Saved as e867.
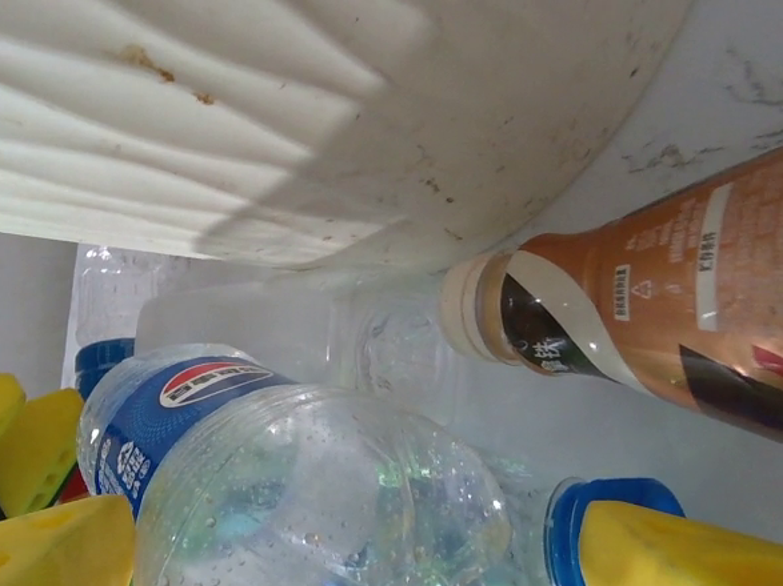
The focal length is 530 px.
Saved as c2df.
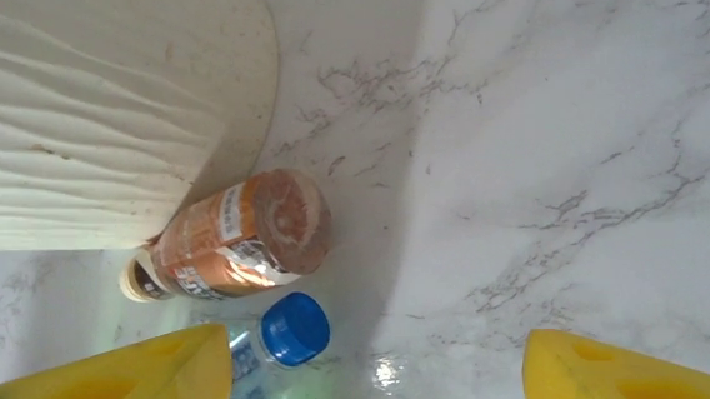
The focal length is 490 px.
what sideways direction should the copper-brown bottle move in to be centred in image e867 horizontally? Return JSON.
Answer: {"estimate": "left"}
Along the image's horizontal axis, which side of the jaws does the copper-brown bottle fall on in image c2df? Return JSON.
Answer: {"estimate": "left"}
